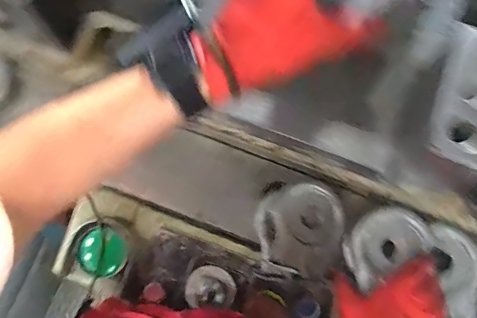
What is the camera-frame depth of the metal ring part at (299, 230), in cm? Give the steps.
Edges: (304, 182), (304, 277)
Actual size across the line of sight ≈ 12.5 cm
Size in the image = 277 − 182 = 95 px
Focal length ≈ 420 px
Depth = focal length × actual size / size in the image = 420 × 12.5 / 95 = 55.3 cm
